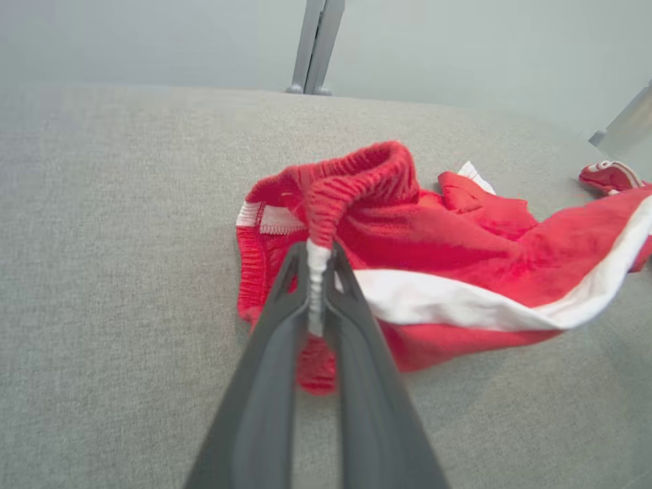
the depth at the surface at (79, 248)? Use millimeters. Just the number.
205

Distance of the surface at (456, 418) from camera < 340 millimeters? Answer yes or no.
yes

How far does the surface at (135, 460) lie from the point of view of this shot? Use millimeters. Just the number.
156

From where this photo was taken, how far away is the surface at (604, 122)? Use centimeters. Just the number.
108.1

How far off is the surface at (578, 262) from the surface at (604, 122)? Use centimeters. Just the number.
125.9

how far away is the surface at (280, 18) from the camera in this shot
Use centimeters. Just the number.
58.9

